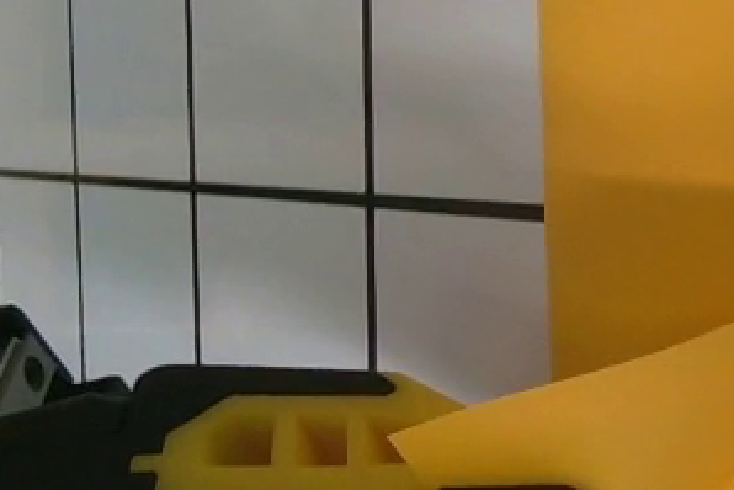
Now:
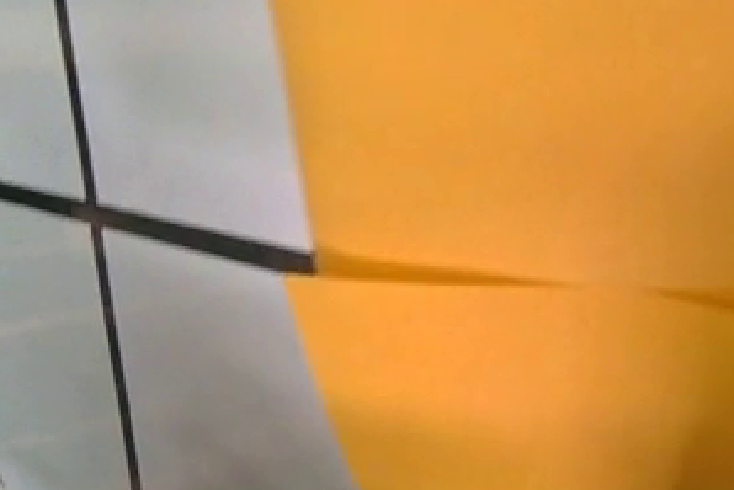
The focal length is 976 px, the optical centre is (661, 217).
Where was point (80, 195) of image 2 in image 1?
[362, 191]
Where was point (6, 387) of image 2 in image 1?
[275, 335]
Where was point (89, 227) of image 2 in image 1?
[365, 209]
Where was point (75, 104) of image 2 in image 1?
[367, 131]
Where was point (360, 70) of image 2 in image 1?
[565, 92]
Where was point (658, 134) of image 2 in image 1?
[727, 110]
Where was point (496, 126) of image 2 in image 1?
[641, 115]
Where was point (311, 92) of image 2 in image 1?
[533, 107]
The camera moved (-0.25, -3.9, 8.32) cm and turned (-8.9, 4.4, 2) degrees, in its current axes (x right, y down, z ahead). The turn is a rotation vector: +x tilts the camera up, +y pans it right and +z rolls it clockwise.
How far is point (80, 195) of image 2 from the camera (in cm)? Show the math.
Same point in image 1: (362, 191)
Lens distortion: small
Corrected for the turn = (362, 191) rotated by (8.9, -4.4, -2) degrees = (269, 47)
Shift in x = 269 - 80 = 189 px
Pixels from centre = 269 - 661 = -392 px
Depth = (focal length · move right - pixels from centre · move ahead) / shift = (976 · (-0.25) - (-392) · 8.32) / 189 = (-244 - (-3261.44)) / 189 = 3017.44 / 189 = 16.0 cm
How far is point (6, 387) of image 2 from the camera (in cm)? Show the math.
Same point in image 1: (275, 335)
Lens distortion: too large to triangulate
Depth by eye ≈ 19.4 cm
